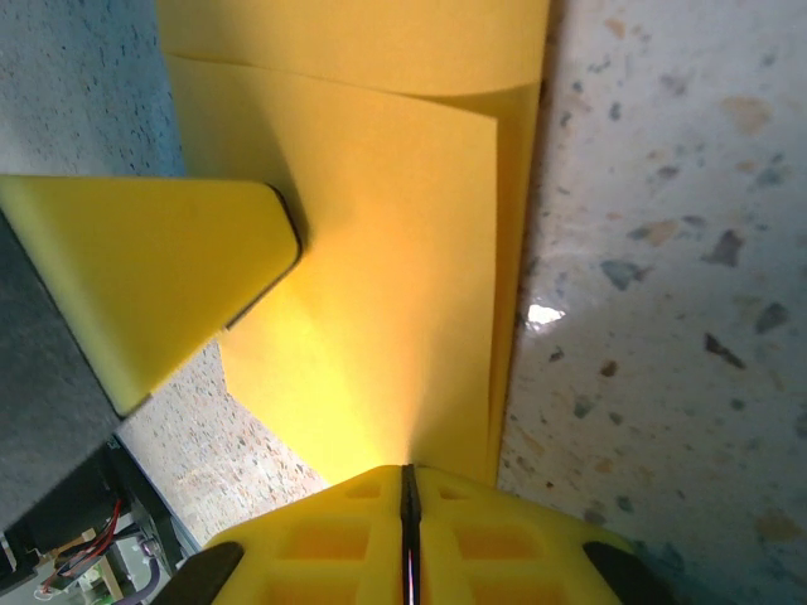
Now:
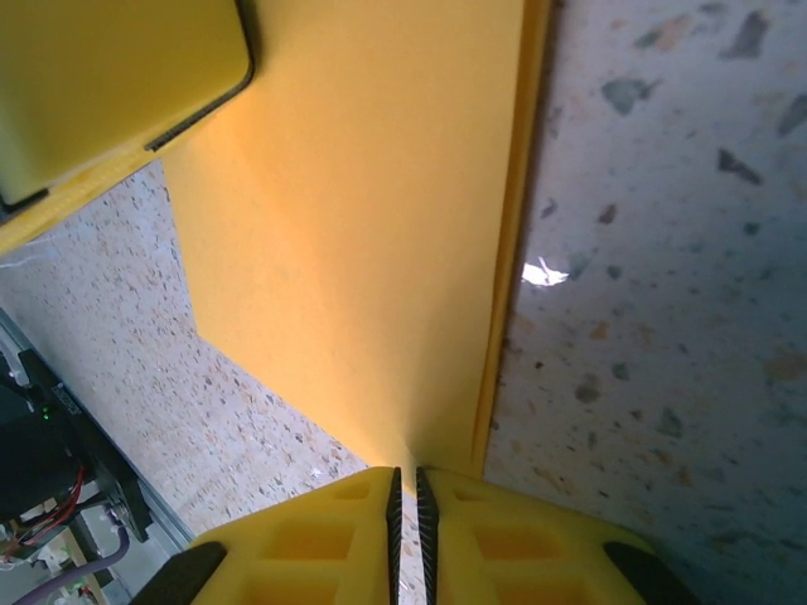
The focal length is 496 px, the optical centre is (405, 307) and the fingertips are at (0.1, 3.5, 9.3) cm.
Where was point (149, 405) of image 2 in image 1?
[185, 452]
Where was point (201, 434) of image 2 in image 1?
[233, 487]
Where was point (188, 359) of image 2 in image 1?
[224, 419]
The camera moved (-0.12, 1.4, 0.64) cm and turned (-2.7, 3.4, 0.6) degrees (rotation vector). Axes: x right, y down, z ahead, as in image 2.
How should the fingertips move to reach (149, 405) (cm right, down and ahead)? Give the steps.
Same point in image 1: (185, 452)
Lens distortion: small
Without the rotation = (185, 452) rotated by (2.7, -3.4, -0.6) degrees = (153, 433)
Disparity in y = 433 - 405 = 28 px
Pixels from centre = 433 - 307 = 126 px
Depth = (focal length * move down - pixels from centre * move ahead) / disparity = (496 * 1.4 - 126 * 0.64) / 28 = (694.4 - 80.64) / 28 = 613.76 / 28 = 21.9 cm
Right of the camera = (x - centre x) * depth / focal length = (149 - 405) * 21.9 / 496 = -11.3 cm
Down from the camera = (y - centre y) * depth / focal length = (405 - 307) * 21.9 / 496 = 4.3 cm
Offset = (right, down, depth) - fingertips = (-11.3, 4.3, 21.9) - (0.1, 3.5, 9.3) = (-11.4, 0.8, 12.6) cm
If I closed now, would that point be between the fingertips? no
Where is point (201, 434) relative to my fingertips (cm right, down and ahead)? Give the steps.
Same point in image 1: (233, 487)
Lens distortion: small
Without the rotation = (233, 487) rotated by (2.7, -3.4, -0.6) degrees = (204, 467)
Disparity in y = 467 - 434 = 33 px
Pixels from centre = 467 - 307 = 160 px
Depth = (focal length * move down - pixels from centre * move ahead) / disparity = (496 * 1.4 - 160 * 0.64) / 33 = (694.4 - 102.4) / 33 = 592 / 33 = 17.9 cm
Right of the camera = (x - centre x) * depth / focal length = (201 - 405) * 17.9 / 496 = -7.4 cm
Down from the camera = (y - centre y) * depth / focal length = (434 - 307) * 17.9 / 496 = 4.6 cm
Offset = (right, down, depth) - fingertips = (-7.4, 4.6, 17.9) - (0.1, 3.5, 9.3) = (-7.5, 1.1, 8.6) cm
If I closed now, would that point be between the fingertips? no
